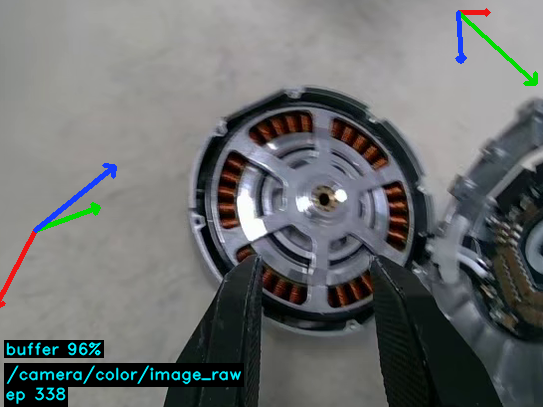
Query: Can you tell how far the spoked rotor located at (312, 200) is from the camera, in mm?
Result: I'd estimate 123 mm.
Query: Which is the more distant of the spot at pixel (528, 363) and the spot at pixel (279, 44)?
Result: It's the spot at pixel (279, 44).
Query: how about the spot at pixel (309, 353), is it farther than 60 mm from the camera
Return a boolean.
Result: true
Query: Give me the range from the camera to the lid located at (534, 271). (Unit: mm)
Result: The lid located at (534, 271) sits about 110 mm away.
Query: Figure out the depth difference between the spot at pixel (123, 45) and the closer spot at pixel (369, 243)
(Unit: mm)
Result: The spot at pixel (123, 45) sits 27 mm further back.
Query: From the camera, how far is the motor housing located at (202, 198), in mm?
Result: I'd say 118 mm.
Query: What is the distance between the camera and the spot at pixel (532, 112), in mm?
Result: The camera is 110 mm from the spot at pixel (532, 112).
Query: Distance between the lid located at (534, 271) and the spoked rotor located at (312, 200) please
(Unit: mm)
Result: Best guess: 67 mm.
